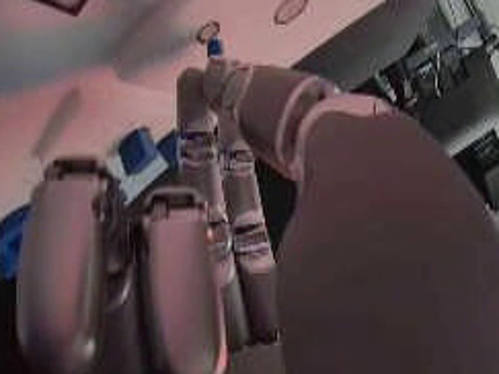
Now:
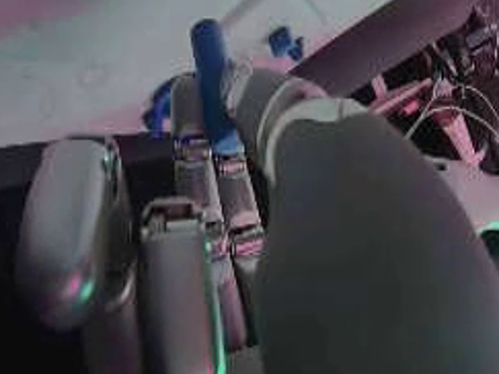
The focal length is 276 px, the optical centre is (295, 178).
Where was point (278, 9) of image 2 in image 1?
[117, 115]
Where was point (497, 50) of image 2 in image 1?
[438, 69]
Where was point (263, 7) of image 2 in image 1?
[90, 120]
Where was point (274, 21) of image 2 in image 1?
[120, 128]
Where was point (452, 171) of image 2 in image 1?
hidden
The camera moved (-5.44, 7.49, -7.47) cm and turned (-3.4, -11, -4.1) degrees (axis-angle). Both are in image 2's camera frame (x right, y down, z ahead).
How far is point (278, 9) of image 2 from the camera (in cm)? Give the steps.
In image 1: (117, 115)
Lens distortion: too large to triangulate
Depth by eye ≈ 22.3 cm
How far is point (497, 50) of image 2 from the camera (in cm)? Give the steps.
In image 1: (438, 69)
Lens distortion: too large to triangulate
Depth by eye ≈ 118.5 cm
